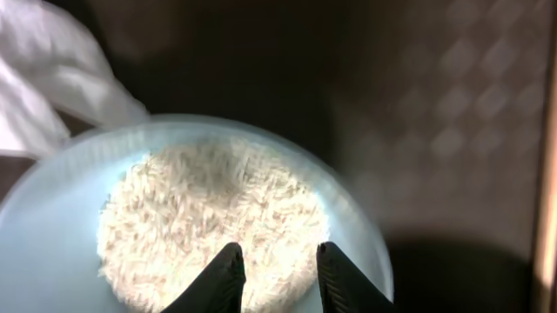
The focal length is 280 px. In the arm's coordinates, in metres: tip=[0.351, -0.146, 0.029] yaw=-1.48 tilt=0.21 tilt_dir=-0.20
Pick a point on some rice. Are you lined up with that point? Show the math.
Rice: pixel (209, 209)
Where the gripper would land: (274, 219)
Gap right in the picture ≈ -0.027 m
Gap up in the picture ≈ 0.005 m
Picture right, in the arm's axes = (cos(yaw), sin(yaw)) = (cos(-1.48), sin(-1.48)) = (0.091, -0.996)
Picture up, in the arm's axes = (-sin(yaw), cos(yaw)) = (0.996, 0.091)
Move = gap right · picture right + gap up · picture up = -0.027 · (0.091, -0.996) + 0.005 · (0.996, 0.091) = (0.003, 0.027) m
Goal = tip + move = (0.351, -0.146) + (0.003, 0.027) = (0.354, -0.119) m
Distance to move = √(0.003² + 0.027²) = 0.027 m
Lined up (within 0.02 m)? 0.027 ≥ 0.02, so no
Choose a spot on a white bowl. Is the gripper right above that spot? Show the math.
White bowl: pixel (52, 182)
Where the gripper would land: (274, 219)
Gap right in the picture ≈ -0.077 m
Gap up in the picture ≈ 0.023 m
Picture right, in the arm's axes = (cos(yaw), sin(yaw)) = (cos(-1.48), sin(-1.48)) = (0.091, -0.996)
Picture up, in the arm's axes = (-sin(yaw), cos(yaw)) = (0.996, 0.091)
Move = gap right · picture right + gap up · picture up = -0.077 · (0.091, -0.996) + 0.023 · (0.996, 0.091) = (0.016, 0.079) m
Goal = tip + move = (0.351, -0.146) + (0.016, 0.079) = (0.367, -0.067) m
Distance to move = √(0.016² + 0.079²) = 0.081 m
Lined up (within 0.02 m)? 0.081 ≥ 0.02, so no
